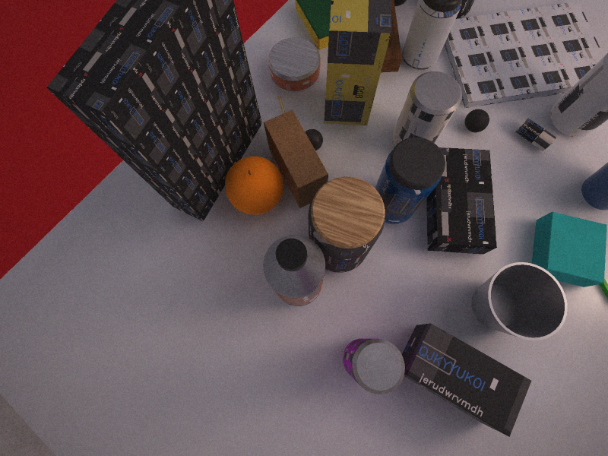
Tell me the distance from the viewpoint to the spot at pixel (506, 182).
56.9 centimeters

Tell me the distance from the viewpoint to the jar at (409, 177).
42.0 centimeters

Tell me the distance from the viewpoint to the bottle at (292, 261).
35.1 centimeters

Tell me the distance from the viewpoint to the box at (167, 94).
35.4 centimeters

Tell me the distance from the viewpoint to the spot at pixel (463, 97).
60.9 centimeters

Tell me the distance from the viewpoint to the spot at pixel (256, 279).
53.5 centimeters

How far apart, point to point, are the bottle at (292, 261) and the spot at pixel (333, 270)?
18.1 centimeters

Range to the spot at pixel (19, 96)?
150.0 centimeters

